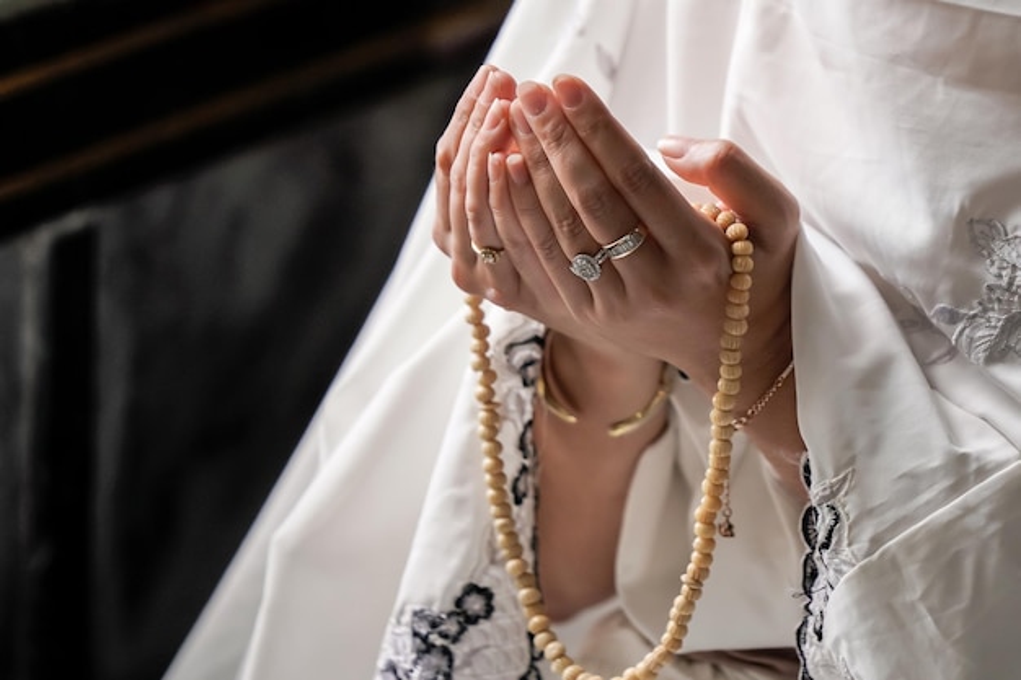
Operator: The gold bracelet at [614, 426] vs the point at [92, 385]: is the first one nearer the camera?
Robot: Yes.
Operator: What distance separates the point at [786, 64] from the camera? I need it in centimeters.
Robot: 86.7cm.
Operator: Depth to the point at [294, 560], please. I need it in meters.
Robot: 0.954m.
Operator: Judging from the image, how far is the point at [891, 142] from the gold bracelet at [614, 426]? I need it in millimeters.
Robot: 206mm.
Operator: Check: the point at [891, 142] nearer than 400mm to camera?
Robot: No.
